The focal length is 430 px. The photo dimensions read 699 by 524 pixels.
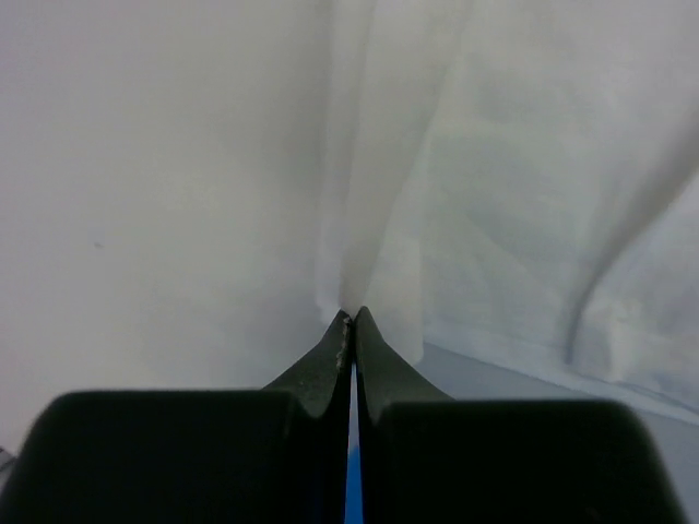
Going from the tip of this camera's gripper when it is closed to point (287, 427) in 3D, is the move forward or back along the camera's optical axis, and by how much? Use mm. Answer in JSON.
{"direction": "back", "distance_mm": 116}

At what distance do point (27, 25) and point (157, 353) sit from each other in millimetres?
203

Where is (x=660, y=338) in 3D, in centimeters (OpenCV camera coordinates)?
(11.1, 2.8, 15.5)

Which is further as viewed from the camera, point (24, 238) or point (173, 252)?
point (24, 238)

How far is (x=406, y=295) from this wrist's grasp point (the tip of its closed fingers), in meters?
0.050

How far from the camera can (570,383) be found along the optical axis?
6.93 inches

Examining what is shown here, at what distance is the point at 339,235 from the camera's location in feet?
0.641

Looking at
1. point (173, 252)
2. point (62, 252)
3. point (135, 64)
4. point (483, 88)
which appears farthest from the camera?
point (62, 252)

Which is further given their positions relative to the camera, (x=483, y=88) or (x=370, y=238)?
(x=370, y=238)

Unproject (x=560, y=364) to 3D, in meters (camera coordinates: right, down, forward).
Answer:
(0.084, 0.041, 0.174)

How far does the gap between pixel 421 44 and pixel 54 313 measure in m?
0.334

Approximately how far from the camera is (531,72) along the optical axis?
0.463ft

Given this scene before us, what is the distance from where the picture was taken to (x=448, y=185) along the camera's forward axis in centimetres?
16.6

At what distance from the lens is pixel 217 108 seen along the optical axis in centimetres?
19.7

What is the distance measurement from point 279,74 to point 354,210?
6.5 centimetres

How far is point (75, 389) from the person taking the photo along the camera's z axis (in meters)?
0.358

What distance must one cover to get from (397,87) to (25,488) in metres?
0.159

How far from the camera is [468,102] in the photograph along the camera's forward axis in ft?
0.500

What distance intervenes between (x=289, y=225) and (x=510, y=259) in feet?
0.331

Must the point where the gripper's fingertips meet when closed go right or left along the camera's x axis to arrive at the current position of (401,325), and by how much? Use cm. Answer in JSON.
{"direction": "right", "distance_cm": 2.3}

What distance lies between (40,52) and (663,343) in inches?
12.95

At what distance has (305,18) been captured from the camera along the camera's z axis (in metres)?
0.165

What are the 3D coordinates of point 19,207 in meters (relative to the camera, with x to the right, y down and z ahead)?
(-0.235, -0.039, 0.296)

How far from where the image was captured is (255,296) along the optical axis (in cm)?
23.1

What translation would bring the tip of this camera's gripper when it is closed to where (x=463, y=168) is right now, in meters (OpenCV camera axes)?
(0.043, -0.055, 0.012)

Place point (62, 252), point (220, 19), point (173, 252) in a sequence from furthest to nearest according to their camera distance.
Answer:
point (62, 252)
point (173, 252)
point (220, 19)

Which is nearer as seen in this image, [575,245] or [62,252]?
[575,245]
